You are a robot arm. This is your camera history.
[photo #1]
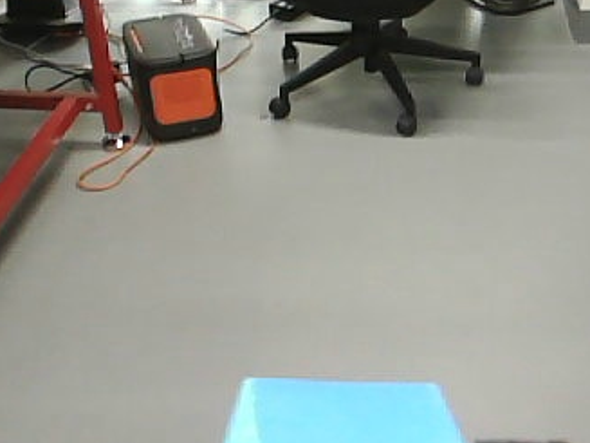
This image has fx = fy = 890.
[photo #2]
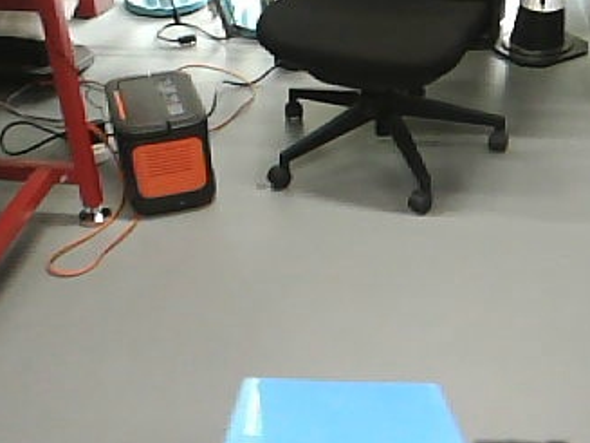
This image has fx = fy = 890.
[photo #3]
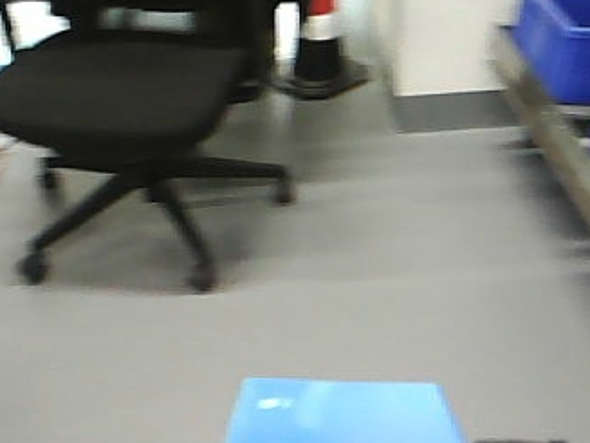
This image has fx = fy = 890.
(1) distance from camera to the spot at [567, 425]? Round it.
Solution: Close to 5 feet.
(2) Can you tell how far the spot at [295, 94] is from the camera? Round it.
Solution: 9 feet, roughly.
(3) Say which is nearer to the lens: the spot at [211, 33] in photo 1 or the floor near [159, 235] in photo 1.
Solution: The floor near [159, 235] in photo 1 is nearer.
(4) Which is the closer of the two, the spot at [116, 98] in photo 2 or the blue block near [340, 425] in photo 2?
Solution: The blue block near [340, 425] in photo 2, I think.
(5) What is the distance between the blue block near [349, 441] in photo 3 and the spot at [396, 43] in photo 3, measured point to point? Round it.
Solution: That's roughly 7 feet.
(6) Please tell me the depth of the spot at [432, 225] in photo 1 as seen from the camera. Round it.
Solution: Roughly 7 feet.
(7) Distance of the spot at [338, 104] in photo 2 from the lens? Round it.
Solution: Approximately 8 feet.
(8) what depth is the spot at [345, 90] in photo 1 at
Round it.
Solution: I'd estimate 9 feet.
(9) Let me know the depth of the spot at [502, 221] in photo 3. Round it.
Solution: Estimated at 7 feet.
